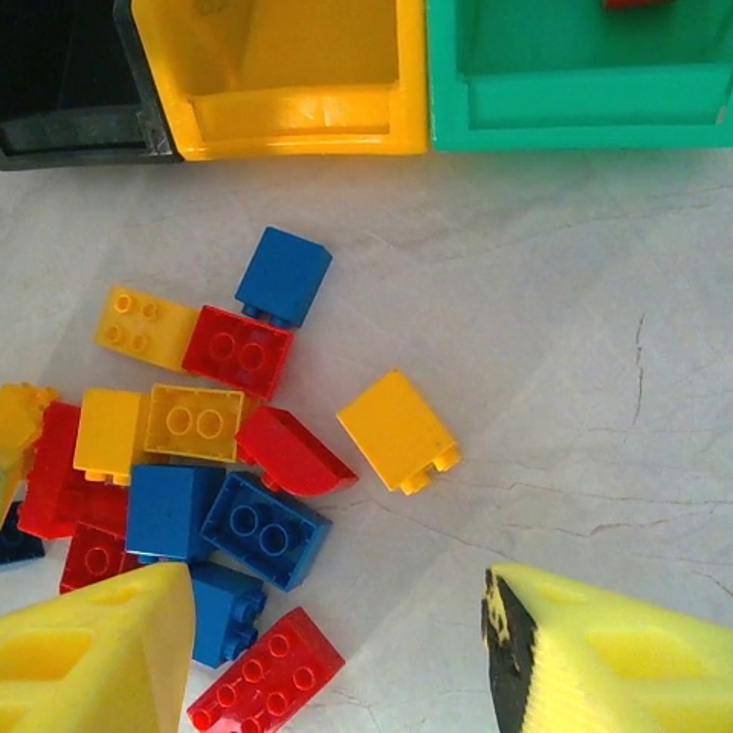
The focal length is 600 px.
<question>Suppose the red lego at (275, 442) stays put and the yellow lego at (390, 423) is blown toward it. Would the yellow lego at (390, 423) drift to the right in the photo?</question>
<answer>No</answer>
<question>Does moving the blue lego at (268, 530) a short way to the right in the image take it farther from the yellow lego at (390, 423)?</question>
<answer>No</answer>
